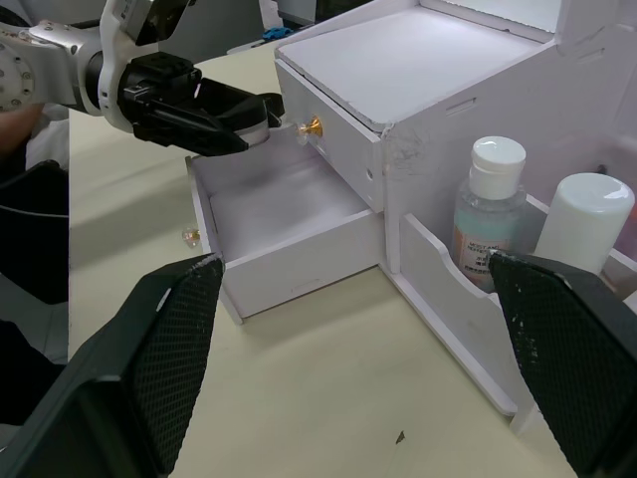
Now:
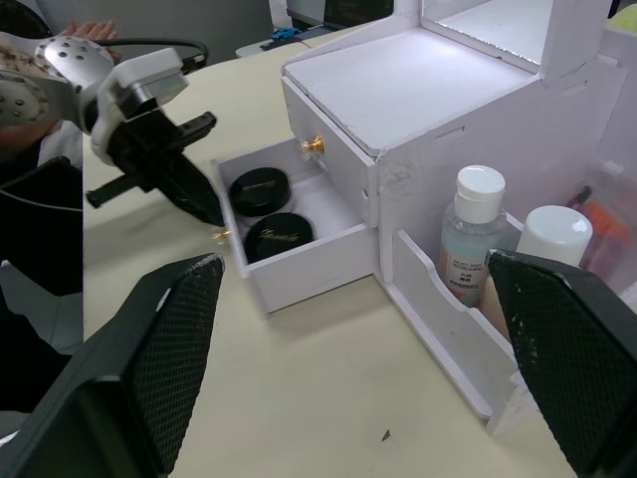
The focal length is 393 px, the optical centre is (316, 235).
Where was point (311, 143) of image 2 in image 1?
[308, 126]
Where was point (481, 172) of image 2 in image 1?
[498, 143]
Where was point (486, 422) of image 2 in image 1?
[510, 419]
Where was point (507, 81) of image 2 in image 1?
[518, 50]
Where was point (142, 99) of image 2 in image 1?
moved
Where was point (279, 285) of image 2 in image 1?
[277, 278]
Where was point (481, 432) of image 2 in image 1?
[504, 430]
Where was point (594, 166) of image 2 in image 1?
[610, 144]
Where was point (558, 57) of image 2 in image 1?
[575, 20]
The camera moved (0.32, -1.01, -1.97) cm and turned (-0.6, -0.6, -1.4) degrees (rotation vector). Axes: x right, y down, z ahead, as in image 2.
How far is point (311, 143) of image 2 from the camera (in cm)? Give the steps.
In image 1: (308, 126)
Lens distortion: small
Corrected for the turn = (308, 126) rotated by (0.6, 0.6, 1.4) degrees = (315, 121)
Shift in y = 121 − 143 = -22 px
Pixels from centre = 121 − 235 = -114 px
Depth = (focal length × move down − pixels from centre × move ahead) ÷ shift = (393 × (-1.01) − (-114) × (-1.97)) ÷ (-22) = (-396.93 − 224.58) ÷ (-22) = -621.51 ÷ (-22) = 28.3 cm
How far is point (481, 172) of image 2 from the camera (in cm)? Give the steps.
In image 1: (498, 143)
Lens distortion: small
Corrected for the turn = (498, 143) rotated by (0.6, 0.6, 1.4) degrees = (506, 143)
Shift in y = 143 − 172 = -29 px
Pixels from centre = 143 − 235 = -92 px
Depth = (focal length × move down − pixels from centre × move ahead) ÷ shift = (393 × (-1.01) − (-92) × (-1.97)) ÷ (-29) = (-396.93 − 181.24) ÷ (-29) = -578.17 ÷ (-29) = 19.9 cm
